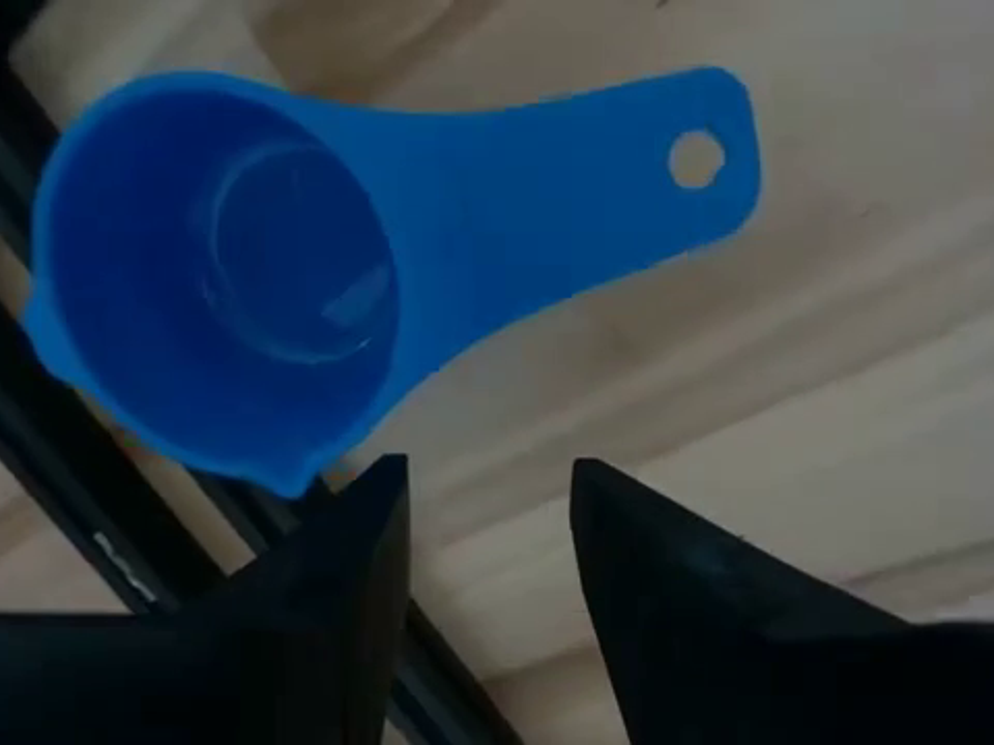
Input: Which way should I jog the tool to line it up with the light blue cup at pixel (x=243, y=290), left or right?
Output: left
Input: How far off is the light blue cup at pixel (x=243, y=290) from whoever took this picture (centimeters)? Number only.
Output: 17.5
Input: vertical gripper-frame offset to the light blue cup at pixel (x=243, y=290) (centimeters)?
Output: 1.7 up
